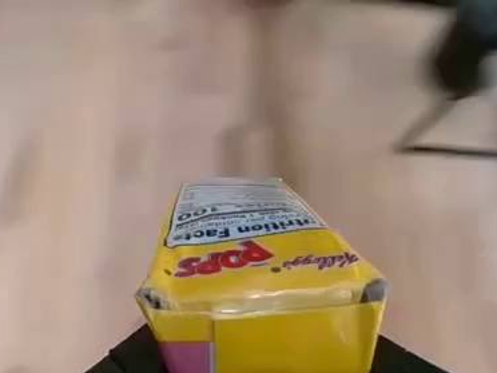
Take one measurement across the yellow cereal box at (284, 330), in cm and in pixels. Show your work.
Actual size ≈ 3.5 cm
Edges: (150, 330), (380, 330)
Apparent size = 380 − 150 = 230 px
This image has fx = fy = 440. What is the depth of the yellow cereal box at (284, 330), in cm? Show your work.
Distance from the camera = focal length × actual size ÷ apparent size = 440 × 3.5 ÷ 230 = 6.7 cm
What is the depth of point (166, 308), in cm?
6.5
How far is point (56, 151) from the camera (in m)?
0.428
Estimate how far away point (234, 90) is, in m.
0.481
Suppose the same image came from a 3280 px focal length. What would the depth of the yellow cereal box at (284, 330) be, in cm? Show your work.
Distance from the camera = focal length × actual size ÷ apparent size = 3280 × 3.5 ÷ 230 = 49.9 cm
